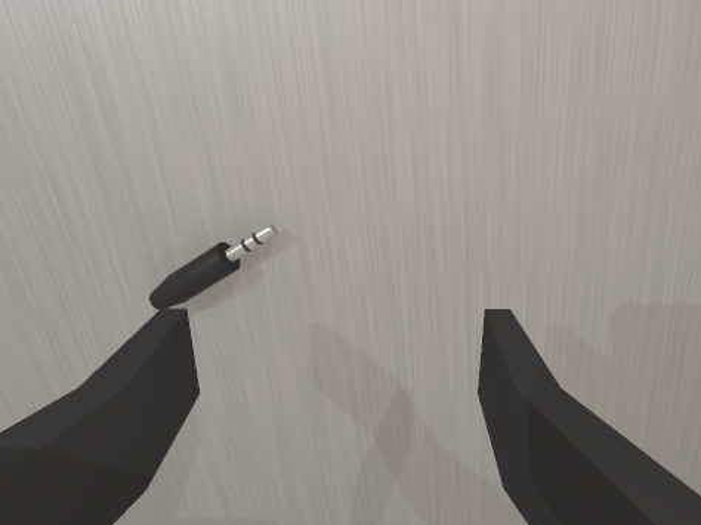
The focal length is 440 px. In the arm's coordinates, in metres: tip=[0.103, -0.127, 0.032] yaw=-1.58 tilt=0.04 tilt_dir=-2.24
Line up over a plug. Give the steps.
Plug: pixel (206, 269)
Where the gripper would land: (345, 281)
Error right in the image ≈ -0.034 m
Error up in the image ≈ 0.009 m
Image right, in the arm's axes = (cos(yaw), sin(yaw)) = (cos(-1.58), sin(-1.58)) = (-0.009, -1.000)
Image up, in the arm's axes = (-sin(yaw), cos(yaw)) = (1.000, -0.009)
Move = error right * image right + error up * image up = -0.034 * (-0.009, -1.000) + 0.009 * (1.000, -0.009) = (0.009, 0.034) m
Target = tip + move = (0.103, -0.127) + (0.009, 0.034) = (0.112, -0.093) m
Distance to move = sqrt(0.009^2 + 0.034^2) = 0.035 m
Lined up before the move (within 0.02 m)? 0.035 >= 0.02, so no
